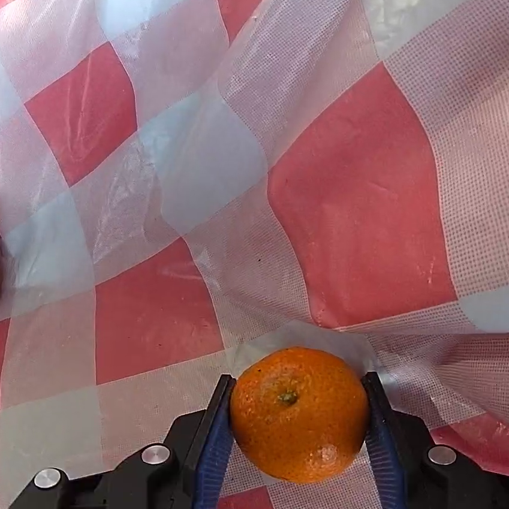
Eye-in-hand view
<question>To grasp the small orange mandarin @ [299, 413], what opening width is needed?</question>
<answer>4.0 cm</answer>
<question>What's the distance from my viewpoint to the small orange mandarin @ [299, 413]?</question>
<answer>9.3 cm</answer>
